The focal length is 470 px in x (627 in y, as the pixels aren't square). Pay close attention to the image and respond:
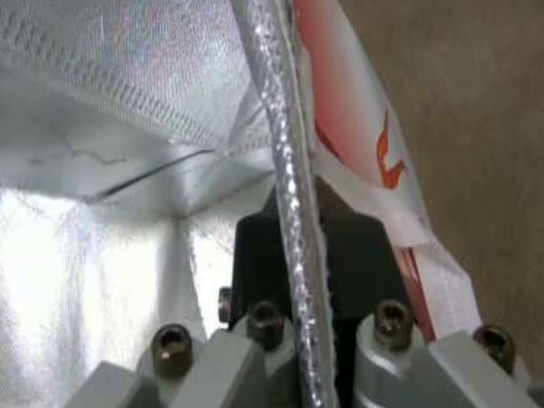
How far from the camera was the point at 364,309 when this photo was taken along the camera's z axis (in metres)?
0.102

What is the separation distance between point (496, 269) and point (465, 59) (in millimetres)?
356

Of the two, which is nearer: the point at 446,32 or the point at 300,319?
the point at 300,319

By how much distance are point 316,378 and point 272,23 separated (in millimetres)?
55

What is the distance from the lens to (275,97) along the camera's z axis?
0.098 m

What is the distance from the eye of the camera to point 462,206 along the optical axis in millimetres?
781

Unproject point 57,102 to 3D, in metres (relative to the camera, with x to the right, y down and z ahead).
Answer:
(-0.082, -0.029, 0.175)

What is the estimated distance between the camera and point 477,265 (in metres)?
0.731

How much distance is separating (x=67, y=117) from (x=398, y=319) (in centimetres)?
14.7

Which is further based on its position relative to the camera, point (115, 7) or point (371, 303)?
point (115, 7)

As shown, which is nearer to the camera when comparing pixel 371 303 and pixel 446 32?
pixel 371 303

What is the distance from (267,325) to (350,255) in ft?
0.091

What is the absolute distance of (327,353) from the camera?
9.5 centimetres

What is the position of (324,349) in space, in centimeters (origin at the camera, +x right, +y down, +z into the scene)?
(1.0, 2.2, 9.4)

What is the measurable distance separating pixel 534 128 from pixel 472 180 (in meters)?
0.148

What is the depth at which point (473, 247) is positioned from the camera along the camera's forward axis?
0.745 m

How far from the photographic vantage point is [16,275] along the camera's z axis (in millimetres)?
230

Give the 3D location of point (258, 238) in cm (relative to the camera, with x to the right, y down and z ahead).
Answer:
(-0.4, 0.7, 12.1)

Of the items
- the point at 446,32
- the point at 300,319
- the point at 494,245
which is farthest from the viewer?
the point at 446,32

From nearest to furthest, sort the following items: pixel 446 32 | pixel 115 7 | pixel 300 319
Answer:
pixel 300 319 → pixel 115 7 → pixel 446 32

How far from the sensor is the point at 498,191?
0.787 m

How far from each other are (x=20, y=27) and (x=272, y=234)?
0.096 metres

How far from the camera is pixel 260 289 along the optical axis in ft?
0.359
